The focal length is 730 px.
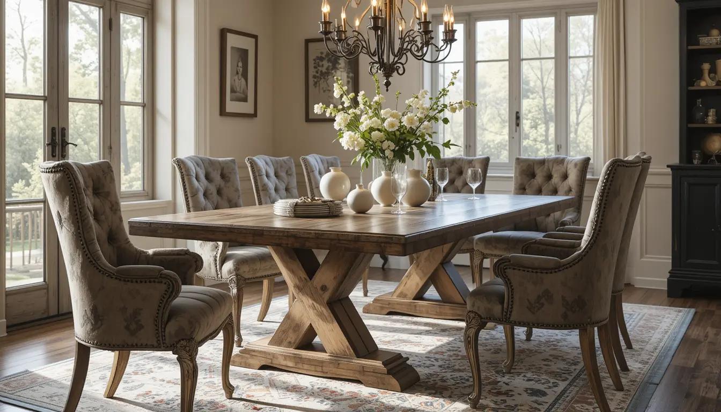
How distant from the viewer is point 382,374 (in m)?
3.12

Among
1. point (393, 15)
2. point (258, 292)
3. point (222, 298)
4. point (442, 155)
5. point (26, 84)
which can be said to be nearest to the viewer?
point (222, 298)

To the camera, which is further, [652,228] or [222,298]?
[652,228]

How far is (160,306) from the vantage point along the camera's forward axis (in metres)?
2.55

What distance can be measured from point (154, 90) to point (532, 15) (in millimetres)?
3168

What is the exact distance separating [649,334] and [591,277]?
1.62 meters

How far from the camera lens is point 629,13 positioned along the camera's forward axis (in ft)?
18.4

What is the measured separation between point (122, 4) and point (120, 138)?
0.96 meters

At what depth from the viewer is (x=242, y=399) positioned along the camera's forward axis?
3.00m

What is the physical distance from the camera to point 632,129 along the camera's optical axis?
565cm

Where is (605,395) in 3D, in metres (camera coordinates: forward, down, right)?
(3.04, 0.78, 1.01)

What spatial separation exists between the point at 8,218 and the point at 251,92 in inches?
99.5

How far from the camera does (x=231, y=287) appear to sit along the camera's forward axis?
3904 mm

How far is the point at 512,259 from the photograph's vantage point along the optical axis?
2.82 meters

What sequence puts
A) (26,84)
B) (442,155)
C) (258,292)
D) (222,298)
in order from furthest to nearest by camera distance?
(442,155) → (258,292) → (26,84) → (222,298)

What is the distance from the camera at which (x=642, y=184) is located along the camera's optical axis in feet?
11.1

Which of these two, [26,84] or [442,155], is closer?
[26,84]

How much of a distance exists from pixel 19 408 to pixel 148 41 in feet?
11.2

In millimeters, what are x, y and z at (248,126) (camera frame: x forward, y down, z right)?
(6410, -691, -977)

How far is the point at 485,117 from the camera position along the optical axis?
6426 millimetres

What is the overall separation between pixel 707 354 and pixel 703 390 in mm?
652

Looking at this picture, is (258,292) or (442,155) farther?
(442,155)

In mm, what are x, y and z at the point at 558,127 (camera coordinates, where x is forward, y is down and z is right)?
(6152, -659, 1661)
